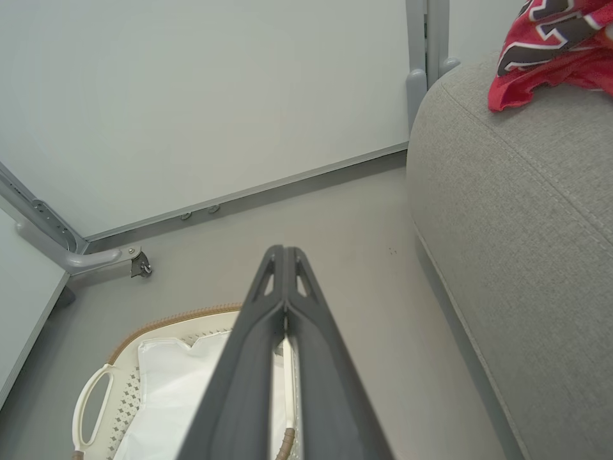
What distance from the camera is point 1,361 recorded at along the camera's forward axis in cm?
54.8

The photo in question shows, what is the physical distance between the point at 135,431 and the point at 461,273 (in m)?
0.501

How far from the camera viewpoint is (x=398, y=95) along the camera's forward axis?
68.5 cm

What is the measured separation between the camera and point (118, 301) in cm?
75.1

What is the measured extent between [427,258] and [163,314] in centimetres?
56.9

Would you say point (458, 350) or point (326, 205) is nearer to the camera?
point (458, 350)

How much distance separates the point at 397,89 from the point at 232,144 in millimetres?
377

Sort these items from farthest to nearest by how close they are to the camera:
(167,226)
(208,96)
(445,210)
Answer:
1. (167,226)
2. (208,96)
3. (445,210)

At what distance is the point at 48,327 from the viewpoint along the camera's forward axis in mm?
750

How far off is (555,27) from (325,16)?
43.8 cm

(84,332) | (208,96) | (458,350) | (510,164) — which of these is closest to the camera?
(510,164)

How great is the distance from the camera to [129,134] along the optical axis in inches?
26.17

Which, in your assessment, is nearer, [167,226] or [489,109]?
[489,109]

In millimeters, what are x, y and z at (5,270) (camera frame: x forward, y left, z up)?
(596, 647, -89)

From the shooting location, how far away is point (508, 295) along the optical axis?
0.924ft

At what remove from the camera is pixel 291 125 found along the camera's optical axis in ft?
2.294

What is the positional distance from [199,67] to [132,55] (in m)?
0.129

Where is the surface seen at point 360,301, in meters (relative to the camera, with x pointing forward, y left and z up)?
(0.585, -0.097, -0.129)

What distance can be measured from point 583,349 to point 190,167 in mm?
736

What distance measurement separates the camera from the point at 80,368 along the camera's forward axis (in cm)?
63.5

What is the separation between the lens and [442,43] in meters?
0.626

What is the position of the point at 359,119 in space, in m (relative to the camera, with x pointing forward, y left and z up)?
(0.711, -0.117, 0.245)

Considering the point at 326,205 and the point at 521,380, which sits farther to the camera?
the point at 326,205
